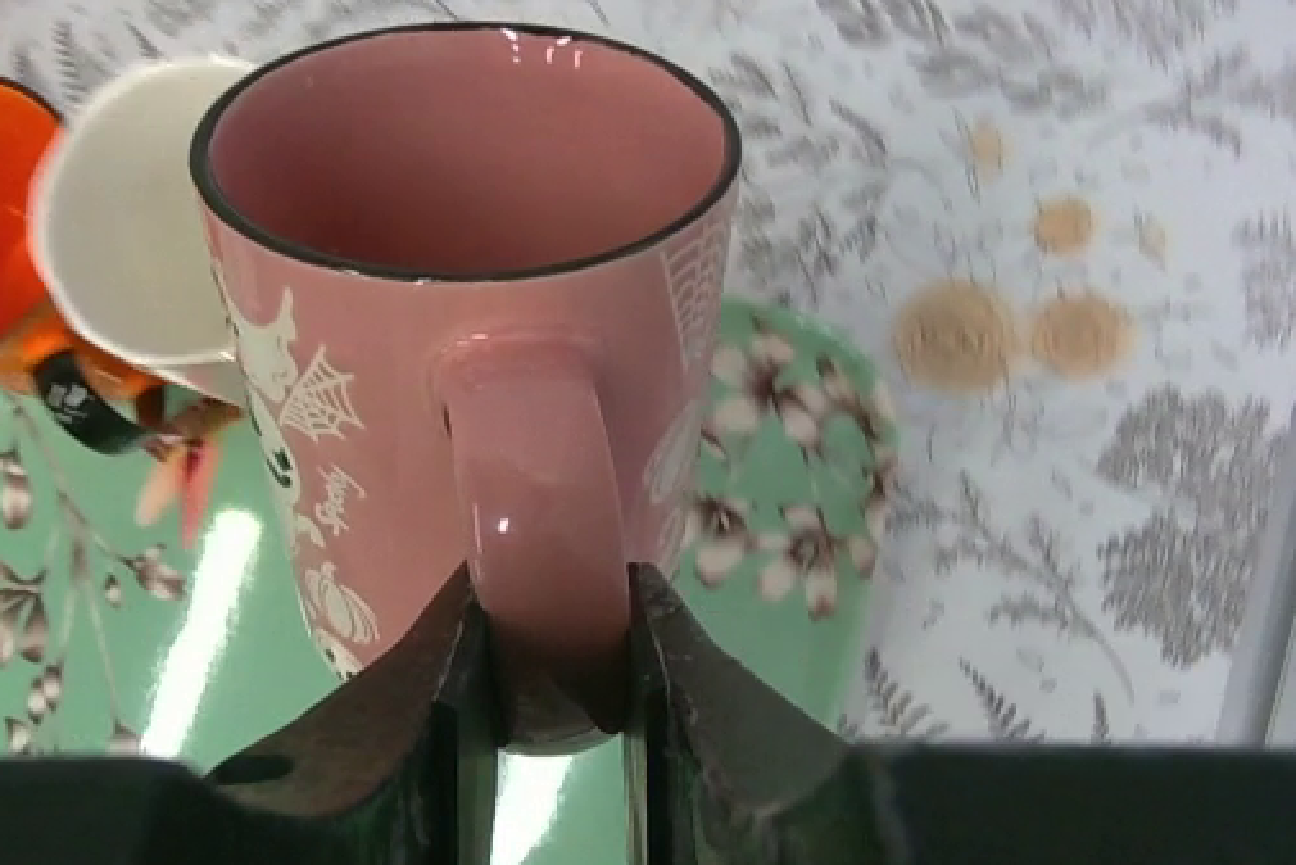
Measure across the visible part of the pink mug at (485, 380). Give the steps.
Physical span ≈ 7.3 cm
Endpoints: (236, 344), (698, 412)
Apparent span = √((698 - 236)² + (412 - 344)²) = 467 px
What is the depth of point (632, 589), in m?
0.13
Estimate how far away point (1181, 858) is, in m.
0.03
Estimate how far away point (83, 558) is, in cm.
35.7
